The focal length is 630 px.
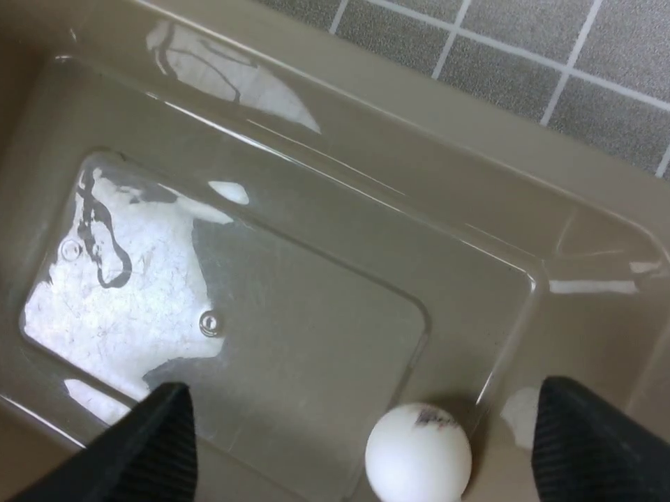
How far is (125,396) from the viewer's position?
296mm

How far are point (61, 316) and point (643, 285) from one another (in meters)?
0.254

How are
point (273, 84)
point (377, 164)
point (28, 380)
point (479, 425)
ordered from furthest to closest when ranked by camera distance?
point (28, 380) → point (479, 425) → point (377, 164) → point (273, 84)

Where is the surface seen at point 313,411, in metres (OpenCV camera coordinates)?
(-0.010, 0.071, 0.277)

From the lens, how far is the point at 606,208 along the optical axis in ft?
0.545

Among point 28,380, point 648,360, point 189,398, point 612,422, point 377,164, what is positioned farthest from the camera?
point 28,380

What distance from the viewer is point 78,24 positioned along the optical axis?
244 mm

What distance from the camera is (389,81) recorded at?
0.179 meters

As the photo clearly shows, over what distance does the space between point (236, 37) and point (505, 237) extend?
0.129 m

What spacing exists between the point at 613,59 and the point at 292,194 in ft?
0.468

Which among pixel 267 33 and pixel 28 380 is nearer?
pixel 267 33

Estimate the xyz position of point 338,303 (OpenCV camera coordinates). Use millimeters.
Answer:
(1, 23, 276)

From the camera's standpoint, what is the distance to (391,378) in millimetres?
270

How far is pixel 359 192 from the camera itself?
27.4 cm

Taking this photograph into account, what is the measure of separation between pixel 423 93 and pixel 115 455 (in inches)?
5.03

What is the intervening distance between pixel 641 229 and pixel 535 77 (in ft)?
0.388

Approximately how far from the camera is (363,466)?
27.2 centimetres

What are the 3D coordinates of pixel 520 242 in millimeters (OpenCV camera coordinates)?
(73, -3, 248)

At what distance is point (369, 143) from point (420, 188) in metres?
0.035

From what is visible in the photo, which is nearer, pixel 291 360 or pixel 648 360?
pixel 648 360

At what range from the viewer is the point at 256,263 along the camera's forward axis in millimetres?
283

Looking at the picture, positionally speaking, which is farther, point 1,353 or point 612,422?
point 1,353

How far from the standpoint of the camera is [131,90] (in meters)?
0.302
